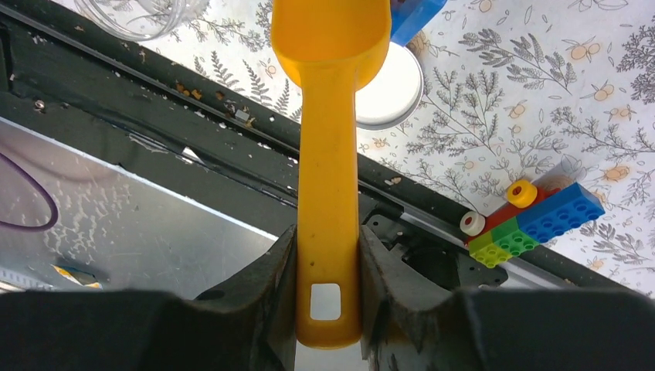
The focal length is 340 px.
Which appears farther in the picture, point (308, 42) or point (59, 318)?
point (308, 42)

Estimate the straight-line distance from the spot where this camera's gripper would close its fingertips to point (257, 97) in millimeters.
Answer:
225

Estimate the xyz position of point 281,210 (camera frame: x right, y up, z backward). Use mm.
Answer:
(-60, -26, -410)

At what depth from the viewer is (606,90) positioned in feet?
0.946

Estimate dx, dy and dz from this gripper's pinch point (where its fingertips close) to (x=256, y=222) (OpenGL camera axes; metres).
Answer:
(-0.095, -0.025, -0.279)

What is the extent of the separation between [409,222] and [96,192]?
406mm

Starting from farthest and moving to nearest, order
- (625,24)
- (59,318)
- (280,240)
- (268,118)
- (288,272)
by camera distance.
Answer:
(268,118) → (625,24) → (280,240) → (288,272) → (59,318)

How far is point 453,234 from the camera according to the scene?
0.403m

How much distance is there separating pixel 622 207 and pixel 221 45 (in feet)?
1.455

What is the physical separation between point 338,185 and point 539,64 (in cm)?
26.5

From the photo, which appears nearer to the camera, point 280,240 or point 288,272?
point 288,272

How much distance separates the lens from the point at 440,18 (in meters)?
0.272

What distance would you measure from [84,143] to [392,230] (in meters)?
0.377

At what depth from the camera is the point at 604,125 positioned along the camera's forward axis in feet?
1.003

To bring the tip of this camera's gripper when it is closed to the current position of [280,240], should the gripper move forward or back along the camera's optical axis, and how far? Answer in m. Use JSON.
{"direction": "back", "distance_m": 0.030}

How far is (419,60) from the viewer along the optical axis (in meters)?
0.293

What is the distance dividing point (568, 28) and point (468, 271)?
283 millimetres

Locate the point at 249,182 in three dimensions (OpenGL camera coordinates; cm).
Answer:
(-9.6, 0.8, -39.5)

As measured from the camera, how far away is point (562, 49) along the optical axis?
0.274m

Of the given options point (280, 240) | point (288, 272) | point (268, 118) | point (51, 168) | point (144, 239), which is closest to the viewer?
point (288, 272)

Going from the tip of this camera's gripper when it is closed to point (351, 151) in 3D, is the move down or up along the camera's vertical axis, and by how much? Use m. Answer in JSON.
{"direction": "up", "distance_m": 0.031}

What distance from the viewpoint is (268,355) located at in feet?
0.226

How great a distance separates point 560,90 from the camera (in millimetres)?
292

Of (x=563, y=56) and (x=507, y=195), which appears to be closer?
(x=563, y=56)

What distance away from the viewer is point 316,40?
122 millimetres

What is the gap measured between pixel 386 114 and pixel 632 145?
234mm

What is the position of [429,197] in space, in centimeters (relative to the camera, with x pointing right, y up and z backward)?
(11.6, -0.9, -39.1)
